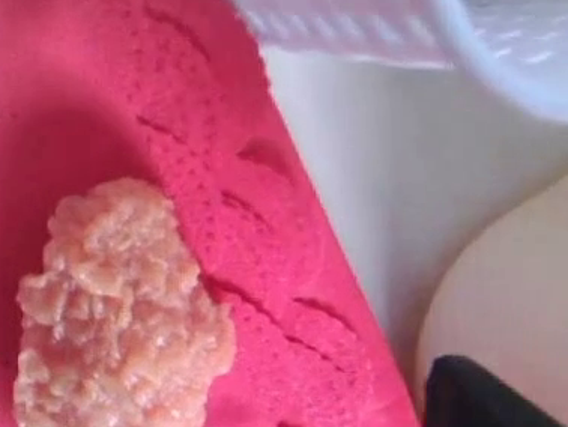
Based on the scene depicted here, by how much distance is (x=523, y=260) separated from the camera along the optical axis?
0.172 meters

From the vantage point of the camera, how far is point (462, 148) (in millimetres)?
188

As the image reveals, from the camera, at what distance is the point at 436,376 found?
11.7 centimetres

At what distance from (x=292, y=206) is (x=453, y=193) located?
0.055m

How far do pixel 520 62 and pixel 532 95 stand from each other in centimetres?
1.1

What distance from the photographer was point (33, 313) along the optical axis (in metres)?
0.132

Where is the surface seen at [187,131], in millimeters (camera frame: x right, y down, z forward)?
(-19, -16, 141)

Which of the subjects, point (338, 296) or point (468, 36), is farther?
point (338, 296)

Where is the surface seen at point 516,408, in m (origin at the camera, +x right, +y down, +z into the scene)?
(0.030, 0.026, 0.102)

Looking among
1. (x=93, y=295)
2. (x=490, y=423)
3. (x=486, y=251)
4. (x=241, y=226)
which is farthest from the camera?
(x=486, y=251)

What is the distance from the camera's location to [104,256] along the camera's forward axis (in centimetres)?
13.2

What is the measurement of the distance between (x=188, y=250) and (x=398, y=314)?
6.4cm

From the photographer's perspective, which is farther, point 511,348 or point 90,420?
point 511,348

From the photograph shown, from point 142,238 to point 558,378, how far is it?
83 mm

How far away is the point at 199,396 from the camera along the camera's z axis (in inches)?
5.60

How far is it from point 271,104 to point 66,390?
0.215ft

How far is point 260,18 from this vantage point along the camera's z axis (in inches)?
4.99

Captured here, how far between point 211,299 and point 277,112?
4.1 cm

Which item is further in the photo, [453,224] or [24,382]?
[453,224]

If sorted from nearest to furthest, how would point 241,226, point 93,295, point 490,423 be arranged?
1. point 490,423
2. point 93,295
3. point 241,226

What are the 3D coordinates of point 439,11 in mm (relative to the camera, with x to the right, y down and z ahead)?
(16, -21, 78)

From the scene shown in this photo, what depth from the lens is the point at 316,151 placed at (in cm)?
16.8

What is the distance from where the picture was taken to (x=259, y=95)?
0.465 feet
